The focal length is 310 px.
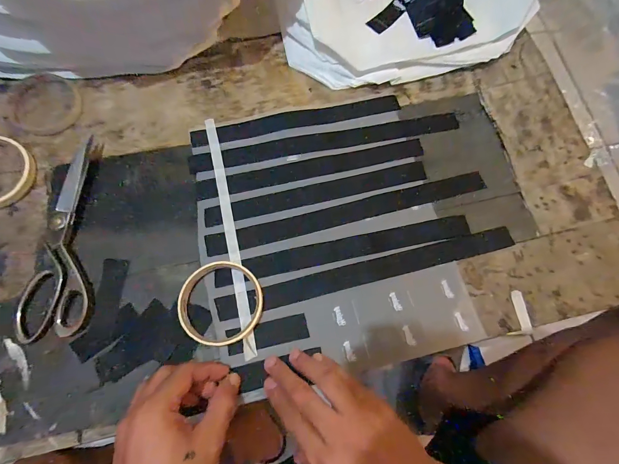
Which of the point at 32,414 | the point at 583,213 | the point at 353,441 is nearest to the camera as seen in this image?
the point at 353,441

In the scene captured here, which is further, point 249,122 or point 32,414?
point 249,122

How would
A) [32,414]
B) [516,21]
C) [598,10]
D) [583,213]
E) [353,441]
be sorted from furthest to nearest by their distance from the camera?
[598,10] → [516,21] → [583,213] → [32,414] → [353,441]

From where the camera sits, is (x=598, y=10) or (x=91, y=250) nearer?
(x=91, y=250)

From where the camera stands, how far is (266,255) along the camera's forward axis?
0.354 meters

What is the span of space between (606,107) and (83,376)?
1.304 meters

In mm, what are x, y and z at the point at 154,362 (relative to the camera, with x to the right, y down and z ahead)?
(-157, 132, 315)

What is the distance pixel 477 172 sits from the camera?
15.33 inches

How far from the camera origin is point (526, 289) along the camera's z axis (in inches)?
13.80

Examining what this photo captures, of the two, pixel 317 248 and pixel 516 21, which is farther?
pixel 516 21

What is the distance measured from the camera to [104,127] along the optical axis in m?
0.404

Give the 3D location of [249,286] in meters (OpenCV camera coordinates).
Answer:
(-0.066, 0.060, 0.343)

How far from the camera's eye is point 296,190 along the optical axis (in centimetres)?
39.4

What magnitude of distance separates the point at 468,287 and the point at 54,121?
545mm

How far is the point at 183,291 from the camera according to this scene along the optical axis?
0.324 m

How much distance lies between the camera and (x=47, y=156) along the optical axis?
1.268 feet

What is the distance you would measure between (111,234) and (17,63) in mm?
268

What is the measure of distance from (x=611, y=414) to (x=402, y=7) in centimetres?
56.6

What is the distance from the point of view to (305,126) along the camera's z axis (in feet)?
1.343

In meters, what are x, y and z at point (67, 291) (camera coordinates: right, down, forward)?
(-0.255, 0.062, 0.328)

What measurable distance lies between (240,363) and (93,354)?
0.487 feet

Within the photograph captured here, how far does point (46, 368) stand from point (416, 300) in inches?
15.15

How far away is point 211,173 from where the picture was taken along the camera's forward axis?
1.275 ft
